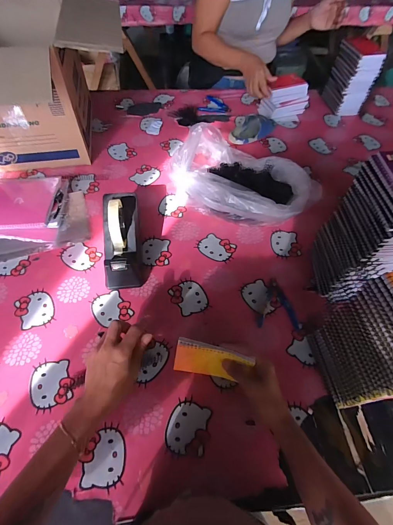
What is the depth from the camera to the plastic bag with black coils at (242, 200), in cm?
75.2
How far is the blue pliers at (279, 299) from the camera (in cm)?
60.9
